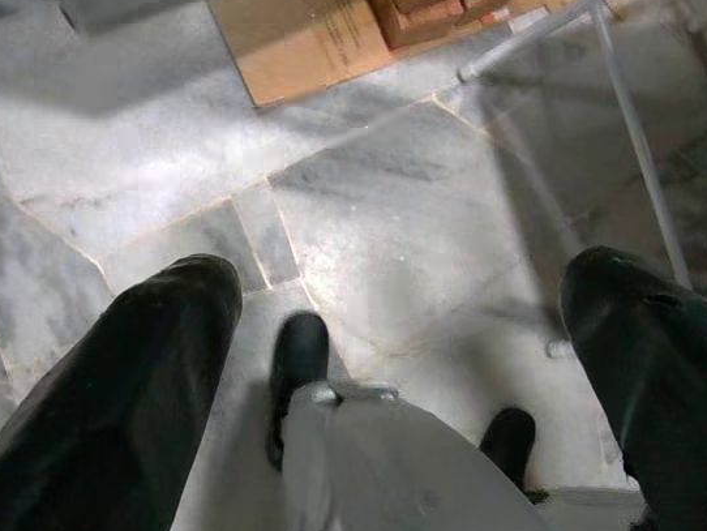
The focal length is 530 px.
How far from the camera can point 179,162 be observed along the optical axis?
2.146 ft

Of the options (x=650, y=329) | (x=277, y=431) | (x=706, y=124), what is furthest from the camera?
(x=706, y=124)

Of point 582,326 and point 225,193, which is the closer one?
point 582,326

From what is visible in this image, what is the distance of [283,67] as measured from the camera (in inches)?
26.18

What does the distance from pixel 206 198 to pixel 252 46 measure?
0.661ft

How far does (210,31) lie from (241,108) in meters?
0.107

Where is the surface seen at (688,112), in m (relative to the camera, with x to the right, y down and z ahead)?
(0.539, -0.246, 0.818)

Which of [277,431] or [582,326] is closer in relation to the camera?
[582,326]

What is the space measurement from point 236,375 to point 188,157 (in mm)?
275

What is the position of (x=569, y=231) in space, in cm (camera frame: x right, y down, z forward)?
(30.4, -4.8, 72.9)

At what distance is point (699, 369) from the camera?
6.4cm

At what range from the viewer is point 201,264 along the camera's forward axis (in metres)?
0.092

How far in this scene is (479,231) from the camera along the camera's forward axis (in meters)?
0.708

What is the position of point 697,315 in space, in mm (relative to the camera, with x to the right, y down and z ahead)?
(46, 7, 69)

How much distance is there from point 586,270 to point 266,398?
0.601 m

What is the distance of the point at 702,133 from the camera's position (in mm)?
822

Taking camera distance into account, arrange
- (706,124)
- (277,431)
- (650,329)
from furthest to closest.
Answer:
(706,124), (277,431), (650,329)

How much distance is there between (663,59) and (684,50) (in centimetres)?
4.8

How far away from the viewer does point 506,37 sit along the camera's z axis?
2.384ft

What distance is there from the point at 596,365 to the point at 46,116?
71.7cm

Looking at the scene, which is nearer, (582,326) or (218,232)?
(582,326)

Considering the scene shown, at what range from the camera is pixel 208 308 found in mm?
82

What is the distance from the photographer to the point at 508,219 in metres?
0.716
